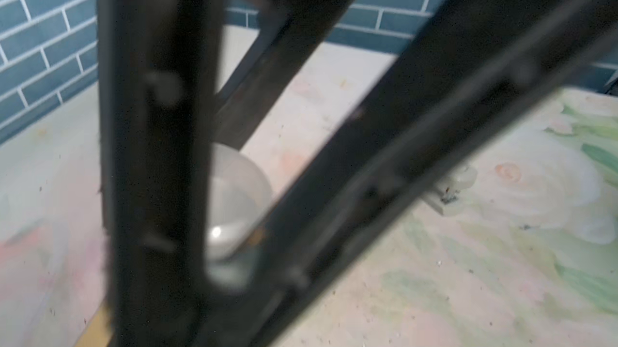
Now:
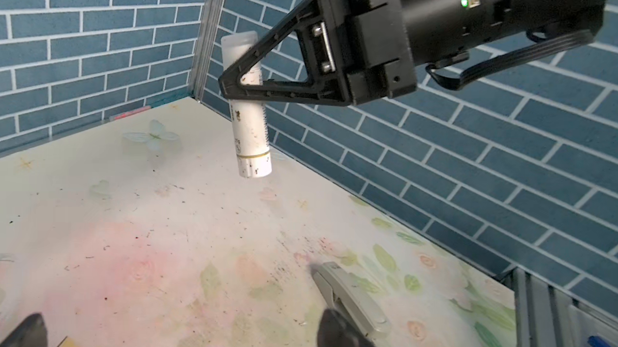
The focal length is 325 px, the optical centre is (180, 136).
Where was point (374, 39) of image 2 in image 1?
moved
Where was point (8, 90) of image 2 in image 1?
[0, 64]
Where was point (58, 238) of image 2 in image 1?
[90, 189]
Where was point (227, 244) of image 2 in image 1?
[266, 145]
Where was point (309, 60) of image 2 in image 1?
moved
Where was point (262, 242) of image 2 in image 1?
[304, 133]
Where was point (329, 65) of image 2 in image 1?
moved
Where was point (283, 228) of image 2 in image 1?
[325, 113]
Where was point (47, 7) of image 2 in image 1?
out of view
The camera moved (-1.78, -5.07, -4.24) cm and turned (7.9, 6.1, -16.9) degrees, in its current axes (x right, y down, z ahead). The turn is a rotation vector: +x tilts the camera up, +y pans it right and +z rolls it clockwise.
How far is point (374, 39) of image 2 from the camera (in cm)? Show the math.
Same point in image 1: it moved, so can't triangulate
Estimated depth: about 16.9 cm
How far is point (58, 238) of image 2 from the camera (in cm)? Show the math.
Same point in image 1: (90, 189)
Lens distortion: small, but non-square pixels can throw off triangulation
Estimated depth: about 44.2 cm
